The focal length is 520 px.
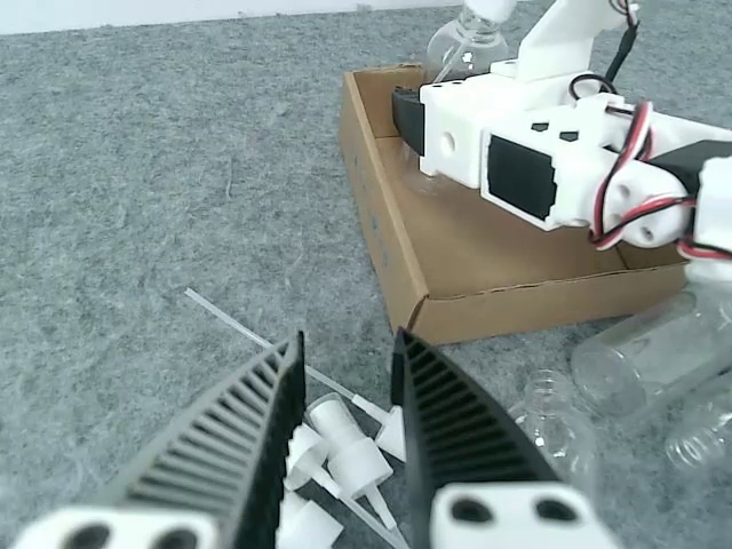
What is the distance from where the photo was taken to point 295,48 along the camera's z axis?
44.9 centimetres

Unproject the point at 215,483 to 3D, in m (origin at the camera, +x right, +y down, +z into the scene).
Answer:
(-0.025, 0.033, 0.085)

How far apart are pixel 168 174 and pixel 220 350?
139 millimetres

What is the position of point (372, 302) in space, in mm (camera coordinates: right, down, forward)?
(4, 14, 302)

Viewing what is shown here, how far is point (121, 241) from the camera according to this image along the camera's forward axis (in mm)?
310

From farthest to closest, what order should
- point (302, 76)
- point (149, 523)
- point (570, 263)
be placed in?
point (302, 76) → point (570, 263) → point (149, 523)

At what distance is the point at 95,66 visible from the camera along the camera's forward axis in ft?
1.33

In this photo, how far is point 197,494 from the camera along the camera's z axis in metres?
0.08

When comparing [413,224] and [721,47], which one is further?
[721,47]

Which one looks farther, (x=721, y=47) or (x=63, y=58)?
(x=721, y=47)

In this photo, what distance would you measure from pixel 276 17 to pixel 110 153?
8.51 inches

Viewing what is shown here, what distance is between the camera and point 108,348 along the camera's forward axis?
0.895 ft

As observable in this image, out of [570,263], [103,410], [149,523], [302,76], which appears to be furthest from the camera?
[302,76]

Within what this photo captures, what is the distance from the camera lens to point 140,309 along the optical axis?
0.29 metres

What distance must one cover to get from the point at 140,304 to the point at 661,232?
256 mm

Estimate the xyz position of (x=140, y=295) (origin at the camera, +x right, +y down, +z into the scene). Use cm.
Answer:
(-12.7, 0.9, 29.1)

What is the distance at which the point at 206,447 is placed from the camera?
0.305ft

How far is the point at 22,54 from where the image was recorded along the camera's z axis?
411mm

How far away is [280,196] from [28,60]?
25.0cm

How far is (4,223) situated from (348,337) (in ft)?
0.72

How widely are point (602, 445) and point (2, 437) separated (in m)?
0.29

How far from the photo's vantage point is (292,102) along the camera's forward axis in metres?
0.40
